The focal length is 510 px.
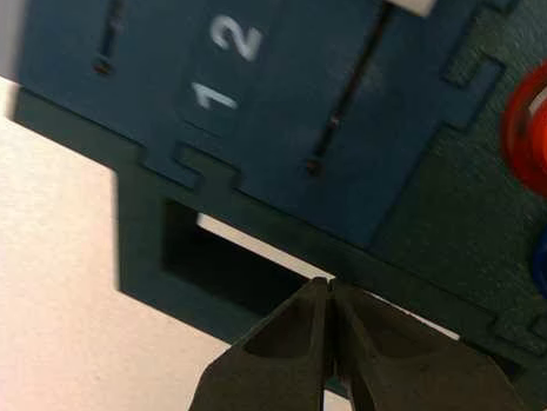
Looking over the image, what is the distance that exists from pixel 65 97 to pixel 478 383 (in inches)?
4.57

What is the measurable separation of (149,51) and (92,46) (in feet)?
0.049

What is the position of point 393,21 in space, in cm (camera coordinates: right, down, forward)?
(2.6, -4.0, 10.9)

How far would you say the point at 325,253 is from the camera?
0.438 ft

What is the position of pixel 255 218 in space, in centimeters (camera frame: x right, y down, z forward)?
(-0.4, 0.3, 13.4)

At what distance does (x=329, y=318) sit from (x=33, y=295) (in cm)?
22.1

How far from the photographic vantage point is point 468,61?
10.9 cm

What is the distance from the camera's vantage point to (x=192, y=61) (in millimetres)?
122

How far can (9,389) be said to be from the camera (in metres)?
0.321

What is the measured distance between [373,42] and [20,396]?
316mm

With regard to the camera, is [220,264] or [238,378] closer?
[238,378]

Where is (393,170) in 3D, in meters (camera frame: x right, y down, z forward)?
(0.029, -0.008, 0.122)

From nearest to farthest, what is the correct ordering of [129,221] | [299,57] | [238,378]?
[238,378]
[299,57]
[129,221]

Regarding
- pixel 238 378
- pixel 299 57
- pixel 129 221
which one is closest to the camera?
pixel 238 378

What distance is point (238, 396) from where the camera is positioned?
0.249 ft

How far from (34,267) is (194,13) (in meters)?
0.208

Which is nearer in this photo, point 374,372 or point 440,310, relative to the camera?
point 374,372

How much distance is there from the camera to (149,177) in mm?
137

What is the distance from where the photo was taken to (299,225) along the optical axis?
0.433 feet

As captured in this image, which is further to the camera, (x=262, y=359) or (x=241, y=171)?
(x=241, y=171)

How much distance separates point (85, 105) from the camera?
13.3cm

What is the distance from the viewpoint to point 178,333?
273 millimetres
